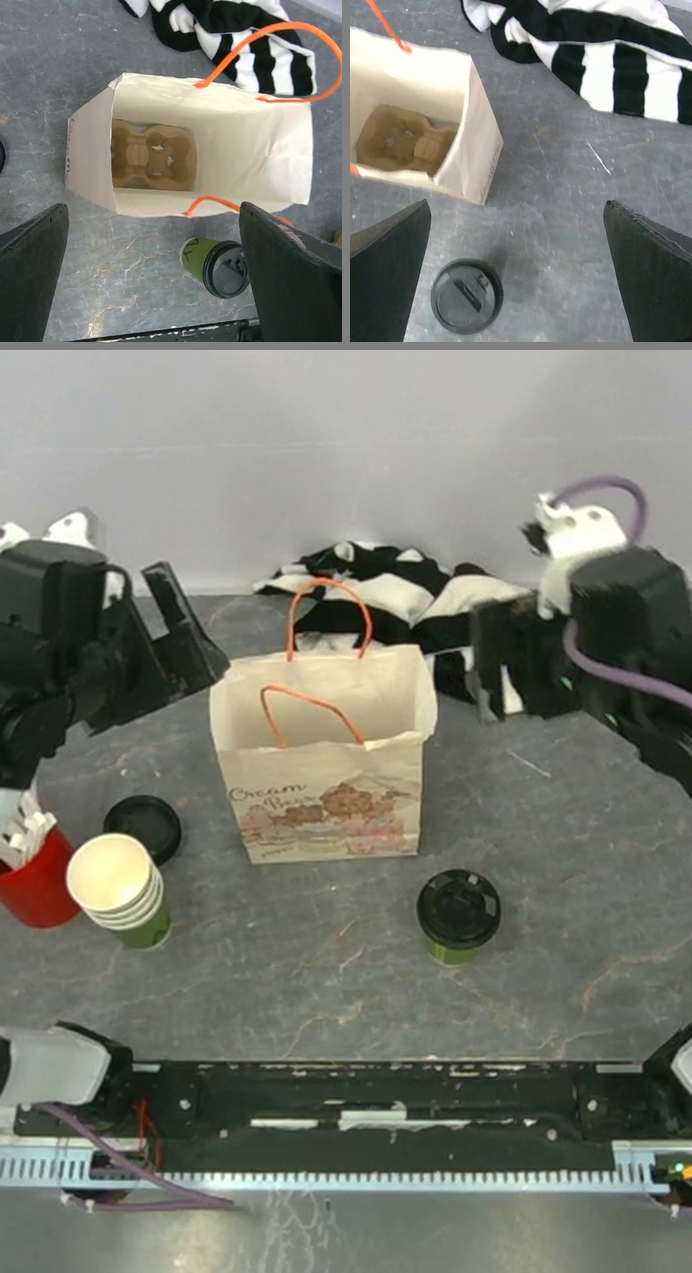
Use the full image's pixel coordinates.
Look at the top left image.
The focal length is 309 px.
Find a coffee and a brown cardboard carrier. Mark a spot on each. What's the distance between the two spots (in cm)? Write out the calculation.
Coffee: at (216, 264), depth ≈ 46.1 cm
Brown cardboard carrier: at (152, 157), depth ≈ 53.1 cm
Offset in the image plane ≈ 19.1 cm
Depth offset = 53.1 − 46.1 = 7.0 cm
Distance = √(offset in the image plane² + depth offset²) = √(19.1² + 7.0²) = 20.3 cm
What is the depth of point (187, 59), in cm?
57.5
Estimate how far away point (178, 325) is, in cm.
56.8
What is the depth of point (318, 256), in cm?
8.4
